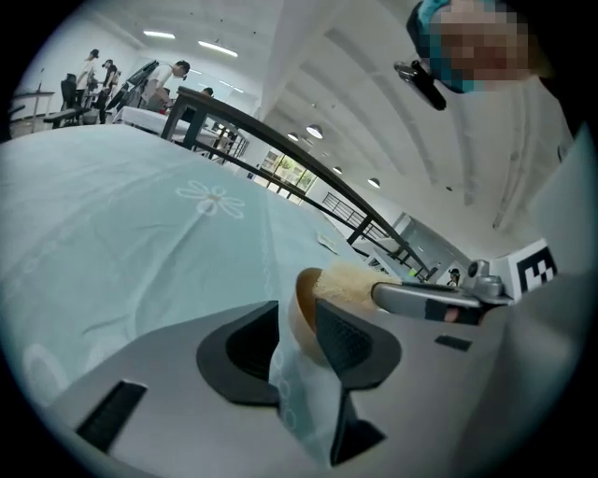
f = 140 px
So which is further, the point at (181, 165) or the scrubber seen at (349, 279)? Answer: the point at (181, 165)
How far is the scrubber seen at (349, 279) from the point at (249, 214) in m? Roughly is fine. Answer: 0.25 m
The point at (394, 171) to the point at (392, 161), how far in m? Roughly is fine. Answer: 0.65 m
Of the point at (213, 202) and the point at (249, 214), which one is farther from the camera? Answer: the point at (249, 214)
